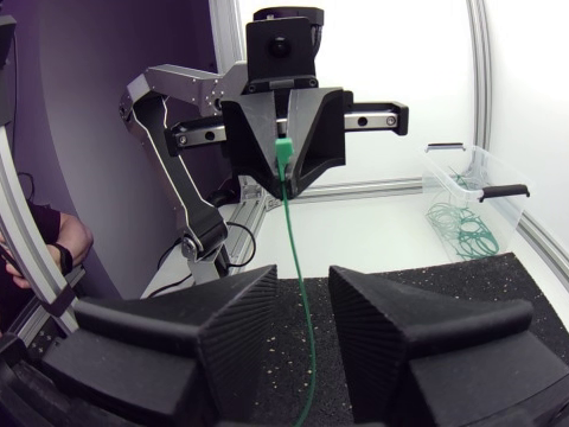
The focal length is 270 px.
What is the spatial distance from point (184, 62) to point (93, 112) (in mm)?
1238

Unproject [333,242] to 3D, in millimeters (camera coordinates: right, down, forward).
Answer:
(114, 68, 618)

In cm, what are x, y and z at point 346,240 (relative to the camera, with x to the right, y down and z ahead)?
(14.4, 6.3, 61.6)

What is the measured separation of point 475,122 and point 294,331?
2.514 feet

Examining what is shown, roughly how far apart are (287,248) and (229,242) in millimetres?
137

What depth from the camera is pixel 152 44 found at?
62.76 inches

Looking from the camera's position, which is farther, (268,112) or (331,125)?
(331,125)

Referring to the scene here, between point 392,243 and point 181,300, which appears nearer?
point 181,300

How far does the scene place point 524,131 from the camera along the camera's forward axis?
1.489 feet

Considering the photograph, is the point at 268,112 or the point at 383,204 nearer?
the point at 268,112

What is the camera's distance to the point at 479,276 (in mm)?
398

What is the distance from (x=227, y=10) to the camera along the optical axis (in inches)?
22.83

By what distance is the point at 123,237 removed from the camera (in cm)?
146.9

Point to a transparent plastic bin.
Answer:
(472, 195)

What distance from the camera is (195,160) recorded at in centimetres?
245.5

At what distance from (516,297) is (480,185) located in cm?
33.2

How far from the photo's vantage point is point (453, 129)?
67.7 cm

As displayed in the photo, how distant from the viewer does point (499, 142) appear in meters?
0.585
